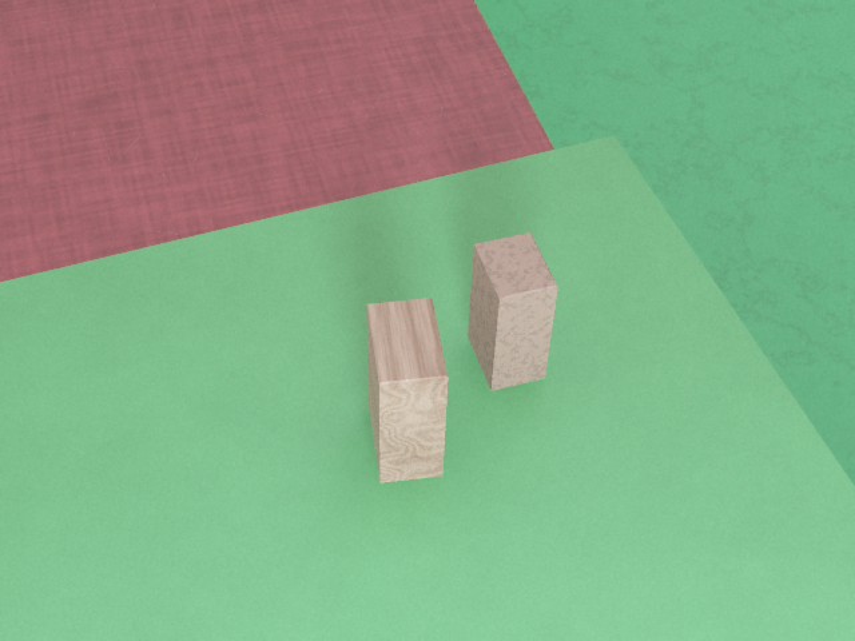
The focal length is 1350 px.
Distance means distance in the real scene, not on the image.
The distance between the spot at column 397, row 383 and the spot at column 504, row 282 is 9.0 cm.
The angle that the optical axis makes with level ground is 49°.
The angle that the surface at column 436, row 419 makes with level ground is 90°.
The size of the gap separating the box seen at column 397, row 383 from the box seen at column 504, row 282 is 3.5 cm.
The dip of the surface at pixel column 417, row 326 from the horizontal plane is 0°.
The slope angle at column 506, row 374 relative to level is 90°.
